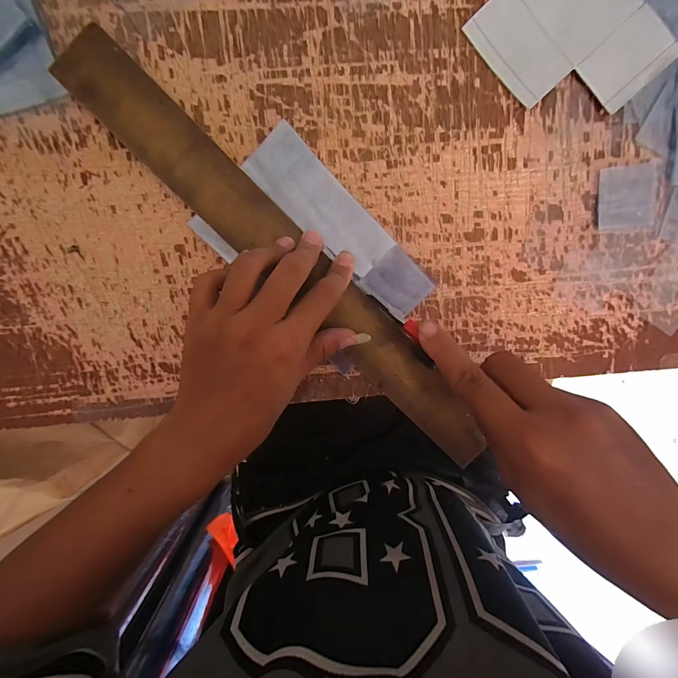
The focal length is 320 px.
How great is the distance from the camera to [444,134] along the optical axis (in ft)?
0.81

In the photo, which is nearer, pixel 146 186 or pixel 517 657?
pixel 517 657

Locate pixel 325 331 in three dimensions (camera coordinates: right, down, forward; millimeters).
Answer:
(-10, -6, 244)

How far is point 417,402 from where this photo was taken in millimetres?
277

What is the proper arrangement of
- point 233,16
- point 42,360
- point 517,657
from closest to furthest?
point 517,657, point 233,16, point 42,360

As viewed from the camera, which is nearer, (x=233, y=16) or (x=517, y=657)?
(x=517, y=657)

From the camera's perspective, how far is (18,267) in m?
0.25

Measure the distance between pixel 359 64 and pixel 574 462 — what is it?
0.30 m

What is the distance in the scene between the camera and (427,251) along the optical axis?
26.1 cm

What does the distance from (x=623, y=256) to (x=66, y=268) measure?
450 mm

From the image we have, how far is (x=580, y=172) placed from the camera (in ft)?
0.84

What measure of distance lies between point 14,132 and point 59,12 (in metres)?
0.09

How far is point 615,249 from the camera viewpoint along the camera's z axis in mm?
265

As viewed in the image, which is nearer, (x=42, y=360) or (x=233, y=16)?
(x=233, y=16)

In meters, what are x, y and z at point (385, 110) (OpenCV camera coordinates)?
(0.036, -0.174, 0.244)

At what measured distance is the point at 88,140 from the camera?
23.8 cm

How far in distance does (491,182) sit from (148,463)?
32.3cm

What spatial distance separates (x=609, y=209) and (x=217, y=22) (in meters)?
0.33

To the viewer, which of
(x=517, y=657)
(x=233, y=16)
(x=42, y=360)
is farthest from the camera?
(x=42, y=360)

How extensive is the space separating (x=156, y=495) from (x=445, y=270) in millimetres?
266

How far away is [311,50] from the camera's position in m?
0.24

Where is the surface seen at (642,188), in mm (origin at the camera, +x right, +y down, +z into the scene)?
(244, -121, 257)

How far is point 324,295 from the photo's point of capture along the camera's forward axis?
222 mm
